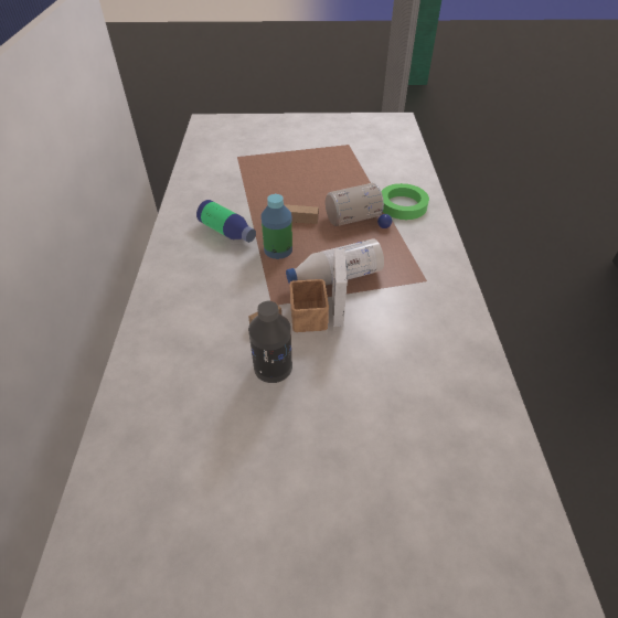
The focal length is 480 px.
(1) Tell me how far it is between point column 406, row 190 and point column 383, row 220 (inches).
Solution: 6
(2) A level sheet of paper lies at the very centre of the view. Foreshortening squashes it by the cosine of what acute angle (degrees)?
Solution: 44
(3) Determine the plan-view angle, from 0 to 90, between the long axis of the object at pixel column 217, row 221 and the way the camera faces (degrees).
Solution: 51
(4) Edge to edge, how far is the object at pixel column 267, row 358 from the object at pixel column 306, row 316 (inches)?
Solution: 2
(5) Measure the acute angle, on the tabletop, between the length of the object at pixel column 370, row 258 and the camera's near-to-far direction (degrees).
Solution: 69
